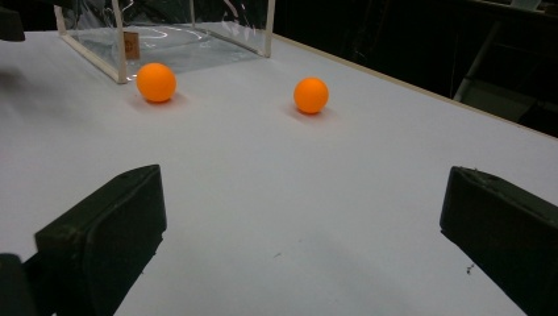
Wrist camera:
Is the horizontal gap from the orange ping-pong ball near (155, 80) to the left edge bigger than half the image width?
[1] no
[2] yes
1

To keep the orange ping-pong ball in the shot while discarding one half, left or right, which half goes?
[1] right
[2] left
1

